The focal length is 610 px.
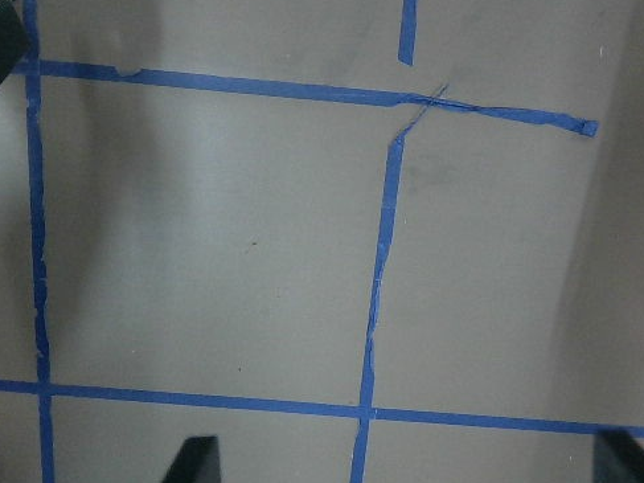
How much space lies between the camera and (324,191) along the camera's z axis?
42.3 centimetres

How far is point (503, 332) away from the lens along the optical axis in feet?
1.477

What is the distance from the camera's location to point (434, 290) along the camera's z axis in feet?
1.450

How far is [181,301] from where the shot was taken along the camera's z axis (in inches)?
17.73

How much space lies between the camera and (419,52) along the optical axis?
0.394 m

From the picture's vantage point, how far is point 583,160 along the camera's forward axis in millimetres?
411

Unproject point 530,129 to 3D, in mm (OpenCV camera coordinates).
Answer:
(141, -76, 406)

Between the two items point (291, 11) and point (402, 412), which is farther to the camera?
point (402, 412)

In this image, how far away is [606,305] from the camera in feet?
1.448

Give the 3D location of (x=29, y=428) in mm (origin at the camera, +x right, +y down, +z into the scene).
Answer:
(-223, 143, 485)

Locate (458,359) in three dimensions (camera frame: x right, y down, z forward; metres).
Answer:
(0.102, 0.088, 0.457)

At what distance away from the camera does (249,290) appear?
446 millimetres

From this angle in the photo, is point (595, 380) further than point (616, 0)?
Yes

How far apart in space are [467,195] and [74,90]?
27.2 centimetres

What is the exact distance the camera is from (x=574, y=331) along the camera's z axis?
0.448m

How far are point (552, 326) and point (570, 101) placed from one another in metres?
0.164

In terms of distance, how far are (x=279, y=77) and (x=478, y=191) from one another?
15.5cm

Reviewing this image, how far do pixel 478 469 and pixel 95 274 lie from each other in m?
0.326

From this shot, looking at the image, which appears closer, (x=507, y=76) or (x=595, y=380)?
(x=507, y=76)

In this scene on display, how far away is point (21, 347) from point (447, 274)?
1.037 feet

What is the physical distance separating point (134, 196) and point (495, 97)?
0.254 m
